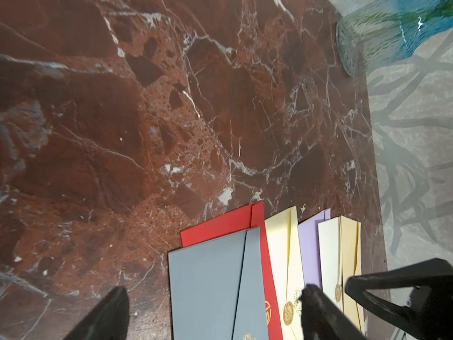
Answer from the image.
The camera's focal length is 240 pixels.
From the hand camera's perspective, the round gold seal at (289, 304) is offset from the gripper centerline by 19.0 cm down.
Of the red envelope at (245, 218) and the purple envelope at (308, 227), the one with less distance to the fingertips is the red envelope.
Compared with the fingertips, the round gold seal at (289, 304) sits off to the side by 9.4 cm to the right.
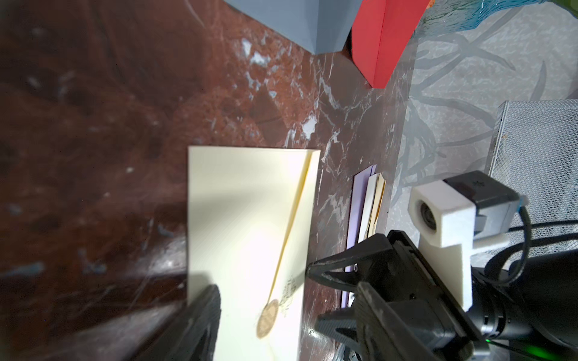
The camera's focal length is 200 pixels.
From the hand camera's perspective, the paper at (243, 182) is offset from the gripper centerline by 3.9 cm up.
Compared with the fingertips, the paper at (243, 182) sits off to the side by 2.3 cm to the left.
